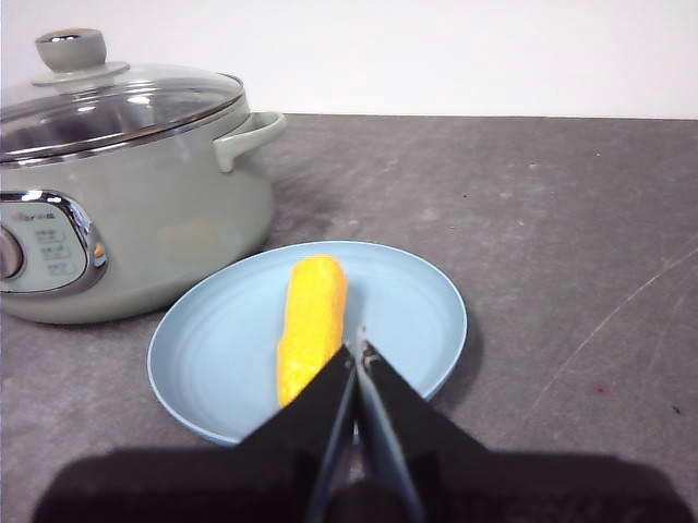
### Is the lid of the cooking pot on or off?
On the pot

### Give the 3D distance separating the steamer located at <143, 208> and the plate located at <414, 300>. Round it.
about 20 centimeters

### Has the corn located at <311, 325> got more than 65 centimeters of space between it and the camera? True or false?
false

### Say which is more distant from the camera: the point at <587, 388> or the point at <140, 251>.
the point at <140, 251>

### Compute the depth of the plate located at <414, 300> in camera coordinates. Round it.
about 36 centimeters

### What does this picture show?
A dark gripper points towards a yellow corn cob on a light blue plate, next to a pale electric cooker on a grey tabletop.

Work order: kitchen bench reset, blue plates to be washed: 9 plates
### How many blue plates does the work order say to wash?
The work order says to wash 9 plates.

